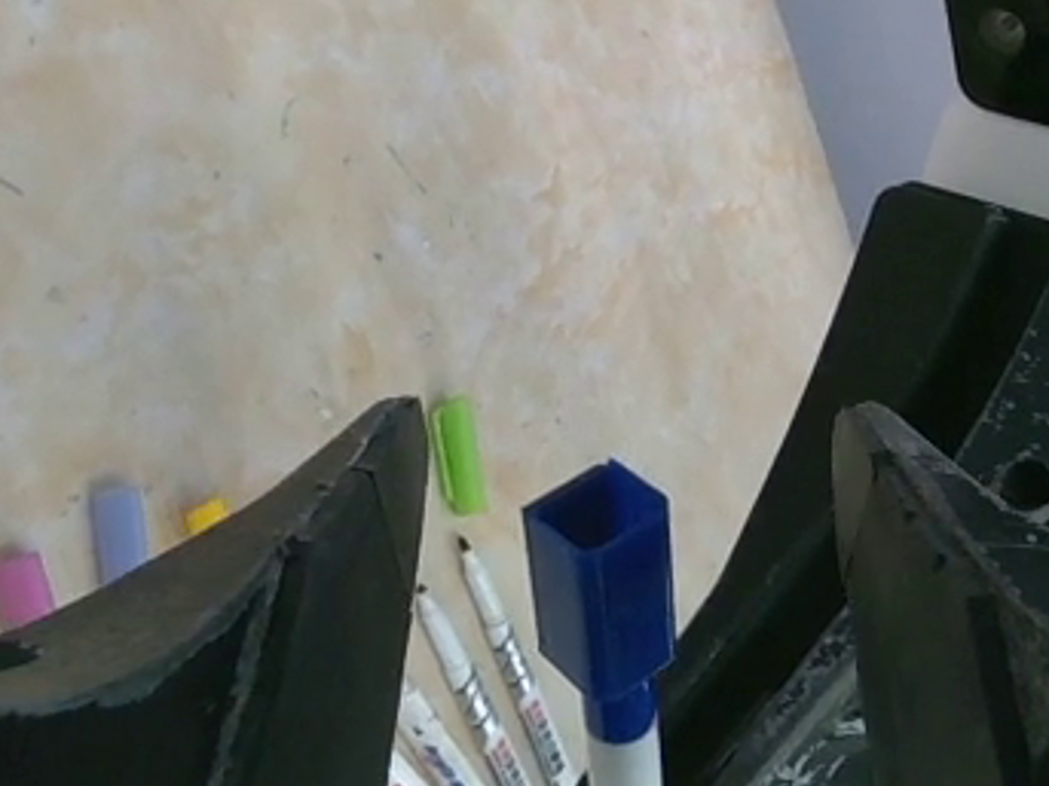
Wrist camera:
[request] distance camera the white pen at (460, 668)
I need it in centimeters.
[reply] 40.9 cm.
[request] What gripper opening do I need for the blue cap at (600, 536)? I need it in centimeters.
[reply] 1.5 cm.
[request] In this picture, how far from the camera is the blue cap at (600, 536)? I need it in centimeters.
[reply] 13.3 cm.
